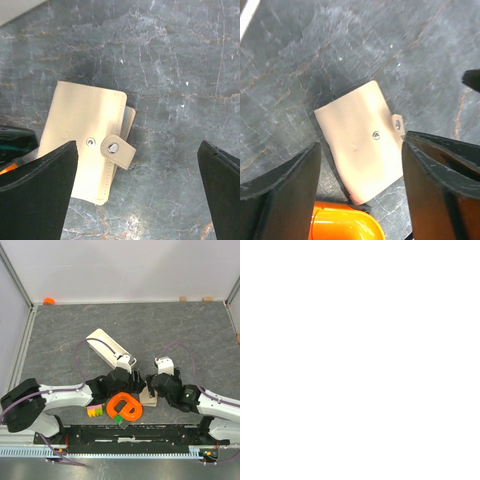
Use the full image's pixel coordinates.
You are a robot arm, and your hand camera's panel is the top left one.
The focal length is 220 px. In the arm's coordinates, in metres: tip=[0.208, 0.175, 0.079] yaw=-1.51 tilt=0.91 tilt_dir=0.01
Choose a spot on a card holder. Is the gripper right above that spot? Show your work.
Card holder: at (83, 145)
Where the gripper would land: (134, 138)
Offset right in the image: about -0.047 m
Offset up in the image: about -0.005 m
Image right, in the arm's axes = (cos(yaw), sin(yaw)) = (cos(-1.51), sin(-1.51)) = (0.061, -0.998)
Image up, in the arm's axes = (-sin(yaw), cos(yaw)) = (0.998, 0.061)
Move = offset right * image right + offset up * image up = -0.047 * (0.061, -0.998) + (-0.005) * (0.998, 0.061) = (-0.008, 0.047) m
Target = tip + move = (0.208, 0.175) + (-0.008, 0.047) = (0.200, 0.222) m
Length of the move = sqrt((-0.008)^2 + 0.047^2) = 0.048 m
Lined up (within 0.02 m)? 0.048 >= 0.02, so no
